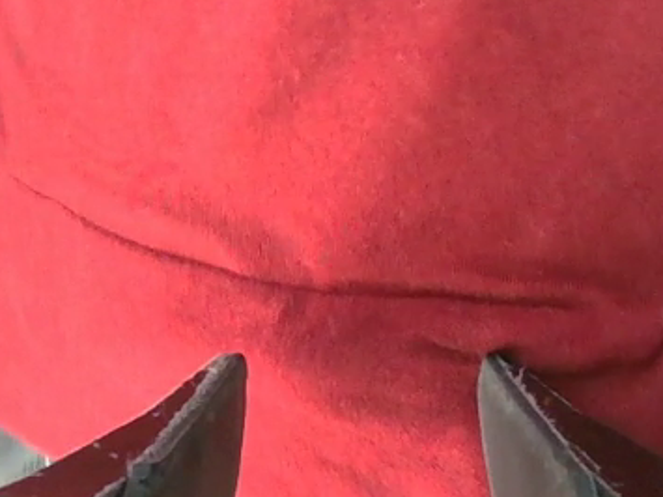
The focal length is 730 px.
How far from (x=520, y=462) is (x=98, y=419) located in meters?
0.158

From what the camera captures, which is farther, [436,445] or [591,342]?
[436,445]

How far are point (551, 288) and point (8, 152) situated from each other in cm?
16.8

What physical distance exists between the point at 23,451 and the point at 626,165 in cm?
24.2

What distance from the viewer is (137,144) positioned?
0.193m

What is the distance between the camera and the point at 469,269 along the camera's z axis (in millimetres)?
142

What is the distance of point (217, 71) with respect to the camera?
0.172 meters

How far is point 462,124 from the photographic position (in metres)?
0.139

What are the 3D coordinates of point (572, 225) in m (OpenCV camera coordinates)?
(0.044, -0.004, 0.131)

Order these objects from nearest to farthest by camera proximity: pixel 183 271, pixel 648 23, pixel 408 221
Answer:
pixel 648 23 → pixel 408 221 → pixel 183 271

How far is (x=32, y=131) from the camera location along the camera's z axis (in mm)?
216

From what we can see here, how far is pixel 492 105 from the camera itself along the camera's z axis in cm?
13.6

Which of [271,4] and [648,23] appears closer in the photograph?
[648,23]

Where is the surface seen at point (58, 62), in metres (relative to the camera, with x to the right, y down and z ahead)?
(-0.075, -0.051, 0.206)

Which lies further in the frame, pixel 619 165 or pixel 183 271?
pixel 183 271

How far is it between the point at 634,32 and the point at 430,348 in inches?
2.82

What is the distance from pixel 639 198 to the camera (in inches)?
4.90

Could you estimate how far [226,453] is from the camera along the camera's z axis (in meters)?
0.130

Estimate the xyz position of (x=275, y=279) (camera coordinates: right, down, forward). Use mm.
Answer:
(-13, 7, 171)

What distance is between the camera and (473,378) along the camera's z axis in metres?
0.148

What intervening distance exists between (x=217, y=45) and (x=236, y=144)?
0.076 feet

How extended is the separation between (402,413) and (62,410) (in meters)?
0.138

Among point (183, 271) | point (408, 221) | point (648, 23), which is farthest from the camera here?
point (183, 271)
